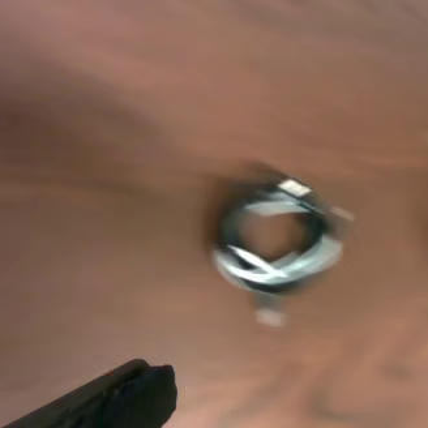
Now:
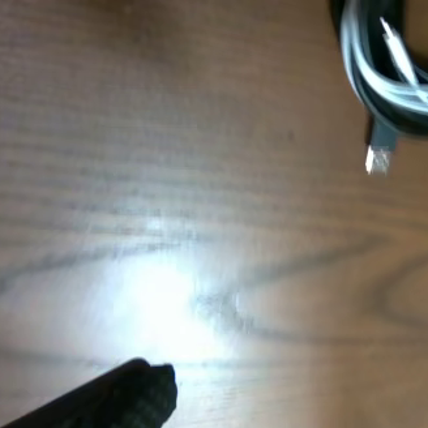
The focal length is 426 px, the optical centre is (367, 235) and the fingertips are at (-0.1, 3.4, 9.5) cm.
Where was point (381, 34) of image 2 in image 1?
[235, 252]
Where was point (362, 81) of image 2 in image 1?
[235, 277]
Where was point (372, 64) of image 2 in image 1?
[242, 268]
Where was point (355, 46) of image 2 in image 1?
[224, 263]
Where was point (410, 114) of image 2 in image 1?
[279, 284]
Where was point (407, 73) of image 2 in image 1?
[259, 264]
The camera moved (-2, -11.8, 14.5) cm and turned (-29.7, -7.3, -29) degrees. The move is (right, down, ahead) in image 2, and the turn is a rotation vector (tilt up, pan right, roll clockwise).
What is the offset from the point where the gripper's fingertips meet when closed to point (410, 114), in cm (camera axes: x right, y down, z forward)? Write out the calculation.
In image 1: (279, 284)
Lens distortion: small
Without the rotation = (279, 284) rotated by (29.7, 7.3, 29) degrees = (373, 23)
Disparity in y = 23 - 114 = -91 px
Pixels from centre = 23 - 235 = -212 px
Depth = (focal length · move down - pixels from centre · move ahead) / disparity = (426 · (-11.8) - (-212) · 14.5) / (-91) = (-5026.8 - (-3074)) / (-91) = -1952.8 / (-91) = 21.5 cm
Right of the camera = (x - centre x) · depth / focal length = (410 - 367) · 21.5 / 426 = 2.2 cm
Down from the camera = (y - centre y) · depth / focal length = (114 - 235) · 21.5 / 426 = -6.1 cm
Offset = (right, down, depth) - fingertips = (2.2, -6.1, 21.5) - (-0.1, 3.4, 9.5) = (2.3, -9.5, 12.0) cm
Between the fingers? no
